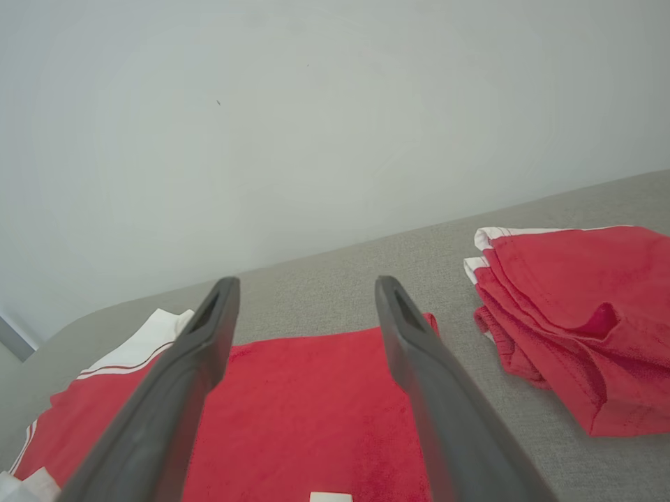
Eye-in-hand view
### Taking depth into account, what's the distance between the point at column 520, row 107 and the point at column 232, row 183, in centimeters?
48.8 cm

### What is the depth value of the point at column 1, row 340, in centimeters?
89.8 cm

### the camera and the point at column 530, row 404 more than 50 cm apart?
No

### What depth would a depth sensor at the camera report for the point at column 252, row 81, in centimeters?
54.1 cm

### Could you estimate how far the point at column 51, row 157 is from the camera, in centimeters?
64.7 cm

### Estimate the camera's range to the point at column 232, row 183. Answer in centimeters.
63.2 cm

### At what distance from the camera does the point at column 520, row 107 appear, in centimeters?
52.1 cm

